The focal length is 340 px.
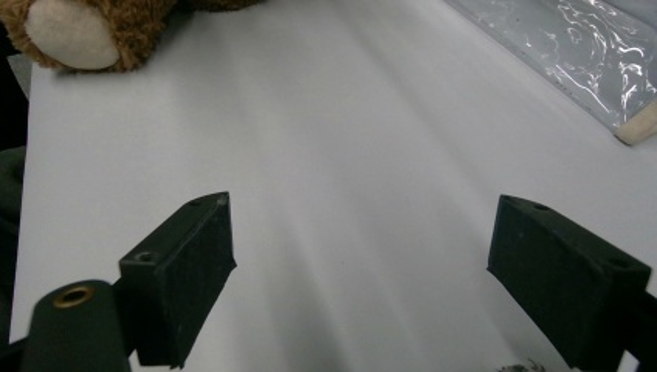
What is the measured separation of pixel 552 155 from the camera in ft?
0.56

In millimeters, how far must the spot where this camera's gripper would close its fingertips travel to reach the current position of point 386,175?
64

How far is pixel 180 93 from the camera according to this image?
8.53 inches

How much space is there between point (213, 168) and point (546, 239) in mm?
154

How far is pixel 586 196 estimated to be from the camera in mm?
158

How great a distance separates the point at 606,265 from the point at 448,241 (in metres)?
0.09

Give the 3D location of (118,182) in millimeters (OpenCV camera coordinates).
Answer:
(-111, -2, 178)

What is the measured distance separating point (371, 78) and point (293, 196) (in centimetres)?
9.9

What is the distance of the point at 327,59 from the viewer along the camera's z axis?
0.23 metres

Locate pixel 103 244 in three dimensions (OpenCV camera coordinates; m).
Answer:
(-0.106, 0.027, 0.157)

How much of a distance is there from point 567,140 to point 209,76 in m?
0.22

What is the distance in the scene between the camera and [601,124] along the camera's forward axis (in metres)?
0.18

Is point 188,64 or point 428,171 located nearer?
point 428,171

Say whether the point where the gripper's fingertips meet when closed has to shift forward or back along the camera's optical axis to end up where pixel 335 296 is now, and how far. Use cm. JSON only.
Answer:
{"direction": "forward", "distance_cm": 2.6}

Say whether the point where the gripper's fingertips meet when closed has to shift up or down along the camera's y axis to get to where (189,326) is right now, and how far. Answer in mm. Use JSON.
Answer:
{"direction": "down", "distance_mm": 24}

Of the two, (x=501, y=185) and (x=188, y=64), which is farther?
(x=188, y=64)

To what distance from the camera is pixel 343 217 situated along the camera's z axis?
0.522ft

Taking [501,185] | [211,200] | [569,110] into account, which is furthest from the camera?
[569,110]

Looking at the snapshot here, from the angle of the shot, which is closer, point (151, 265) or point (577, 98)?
point (151, 265)

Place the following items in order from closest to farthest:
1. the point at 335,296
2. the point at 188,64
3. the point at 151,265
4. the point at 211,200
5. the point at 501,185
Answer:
the point at 151,265 < the point at 211,200 < the point at 335,296 < the point at 501,185 < the point at 188,64

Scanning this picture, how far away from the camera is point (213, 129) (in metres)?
0.20

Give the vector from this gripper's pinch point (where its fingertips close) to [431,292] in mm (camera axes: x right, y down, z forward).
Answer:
(33, 37, 25)

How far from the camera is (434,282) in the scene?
139 mm

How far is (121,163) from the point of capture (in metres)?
0.18

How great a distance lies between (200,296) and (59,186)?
0.15m

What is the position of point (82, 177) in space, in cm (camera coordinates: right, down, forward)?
(-13.2, -0.5, 18.1)

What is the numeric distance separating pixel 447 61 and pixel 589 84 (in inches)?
3.29
